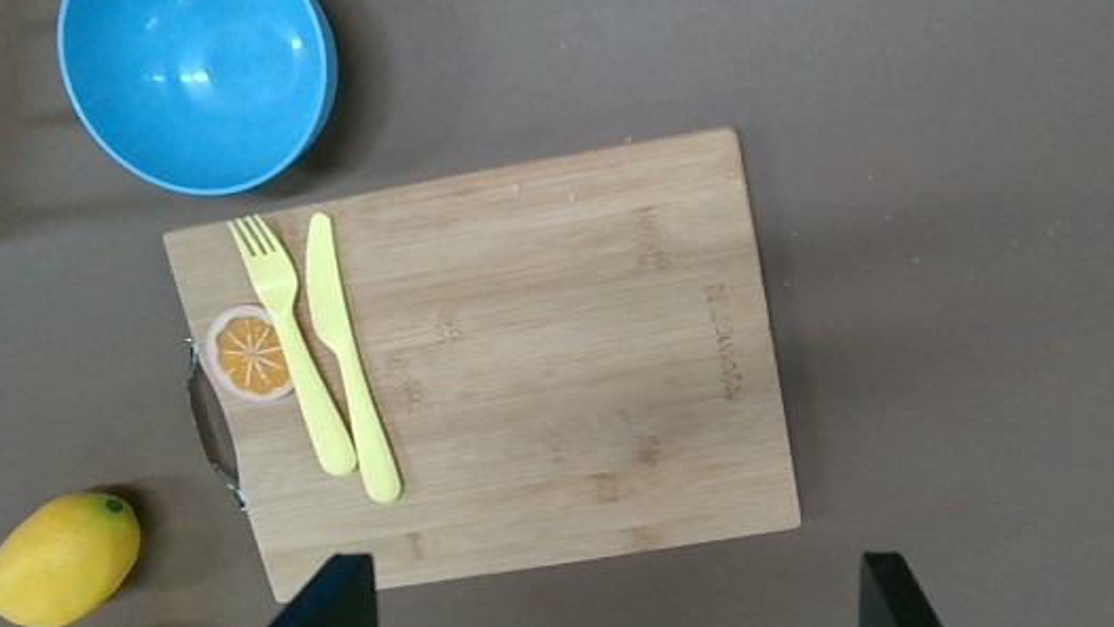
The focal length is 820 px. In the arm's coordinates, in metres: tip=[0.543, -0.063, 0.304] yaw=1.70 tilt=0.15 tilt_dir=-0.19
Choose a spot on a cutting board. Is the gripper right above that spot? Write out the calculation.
Cutting board: pixel (560, 314)
Spot straight below the gripper: (677, 253)
Offset right in the picture ≈ -0.066 m
Offset up in the picture ≈ -0.034 m
Picture right, in the arm's axes = (cos(yaw), sin(yaw)) = (cos(1.70), sin(1.70)) = (-0.129, 0.992)
Picture up, in the arm's axes = (-sin(yaw), cos(yaw)) = (-0.992, -0.129)
Move = offset right * picture right + offset up * picture up = -0.066 * (-0.129, 0.992) + (-0.034) * (-0.992, -0.129) = (0.042, -0.061) m
Target = tip + move = (0.543, -0.063) + (0.042, -0.061) = (0.585, -0.124) m
Distance to move = sqrt(0.042^2 + (-0.061)^2) = 0.074 m
Lined up (within 0.02 m)? 0.074 >= 0.02, so no
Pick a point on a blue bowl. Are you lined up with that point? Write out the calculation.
Blue bowl: pixel (195, 49)
Spot straight below the gripper: (677, 253)
Offset right in the picture ≈ -0.256 m
Offset up in the picture ≈ 0.115 m
Picture right, in the arm's axes = (cos(yaw), sin(yaw)) = (cos(1.70), sin(1.70)) = (-0.129, 0.992)
Picture up, in the arm's axes = (-sin(yaw), cos(yaw)) = (-0.992, -0.129)
Move = offset right * picture right + offset up * picture up = -0.256 * (-0.129, 0.992) + 0.115 * (-0.992, -0.129) = (-0.081, -0.269) m
Target = tip + move = (0.543, -0.063) + (-0.081, -0.269) = (0.462, -0.332) m
Distance to move = sqrt((-0.081)^2 + (-0.269)^2) = 0.281 m
Lined up (within 0.02 m)? 0.281 >= 0.02, so no
